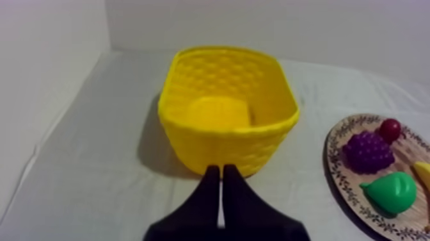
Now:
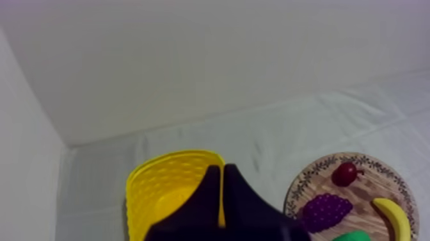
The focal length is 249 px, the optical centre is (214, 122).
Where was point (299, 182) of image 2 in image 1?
[343, 125]
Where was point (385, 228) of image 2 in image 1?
[423, 195]
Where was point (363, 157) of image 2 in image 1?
[405, 127]
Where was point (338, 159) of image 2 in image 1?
[381, 120]
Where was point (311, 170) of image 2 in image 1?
[355, 120]
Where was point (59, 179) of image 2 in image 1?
[92, 70]
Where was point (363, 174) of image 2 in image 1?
[404, 138]
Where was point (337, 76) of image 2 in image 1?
[386, 62]
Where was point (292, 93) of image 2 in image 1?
[343, 63]
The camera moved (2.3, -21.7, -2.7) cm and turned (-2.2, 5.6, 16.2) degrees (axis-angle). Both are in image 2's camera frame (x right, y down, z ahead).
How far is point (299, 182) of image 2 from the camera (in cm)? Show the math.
Match in image 1: (343, 125)
Lens distortion: too large to triangulate
Estimated depth ≈ 51.8 cm
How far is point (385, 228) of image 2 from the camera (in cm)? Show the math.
Match in image 1: (423, 195)
Lens distortion: too large to triangulate
Estimated depth ≈ 40.6 cm
